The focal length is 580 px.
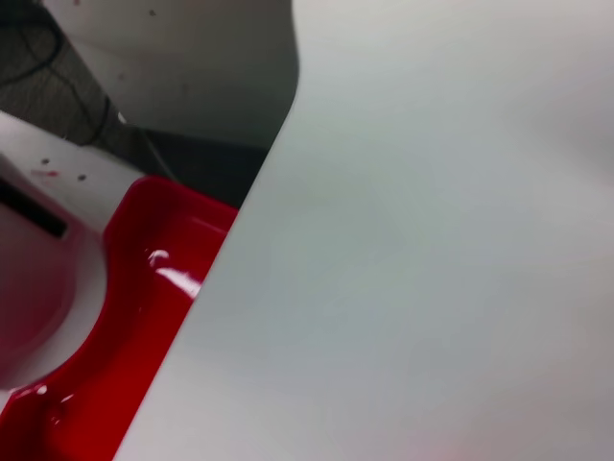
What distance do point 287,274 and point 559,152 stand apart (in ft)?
0.370

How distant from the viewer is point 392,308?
0.683 ft

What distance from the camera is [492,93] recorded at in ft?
0.755

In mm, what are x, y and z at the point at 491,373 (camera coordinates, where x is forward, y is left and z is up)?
(201, -61, -48)

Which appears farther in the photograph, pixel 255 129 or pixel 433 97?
pixel 255 129

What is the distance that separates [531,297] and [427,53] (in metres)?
0.105

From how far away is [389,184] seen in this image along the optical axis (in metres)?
0.222

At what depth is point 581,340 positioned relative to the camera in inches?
7.96

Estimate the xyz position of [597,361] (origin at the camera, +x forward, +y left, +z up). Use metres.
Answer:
(0.200, -0.097, -0.043)

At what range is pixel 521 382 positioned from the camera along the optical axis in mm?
199

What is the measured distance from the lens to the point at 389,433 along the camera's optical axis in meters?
0.197

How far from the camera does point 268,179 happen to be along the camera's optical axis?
8.84 inches

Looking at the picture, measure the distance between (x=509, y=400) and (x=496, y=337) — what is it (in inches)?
0.84

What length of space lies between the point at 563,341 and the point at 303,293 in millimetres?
92

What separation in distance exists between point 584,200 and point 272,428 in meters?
0.139

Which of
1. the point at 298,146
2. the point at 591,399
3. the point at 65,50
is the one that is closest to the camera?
the point at 591,399

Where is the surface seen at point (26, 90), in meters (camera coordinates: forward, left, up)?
(1.116, 0.544, 0.273)

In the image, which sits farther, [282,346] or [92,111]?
[92,111]

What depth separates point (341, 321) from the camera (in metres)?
0.208

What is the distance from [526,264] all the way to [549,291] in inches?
0.47

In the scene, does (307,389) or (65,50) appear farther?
(65,50)

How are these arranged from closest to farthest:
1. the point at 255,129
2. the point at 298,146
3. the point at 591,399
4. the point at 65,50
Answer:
the point at 591,399 → the point at 298,146 → the point at 255,129 → the point at 65,50

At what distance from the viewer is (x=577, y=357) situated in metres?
0.201
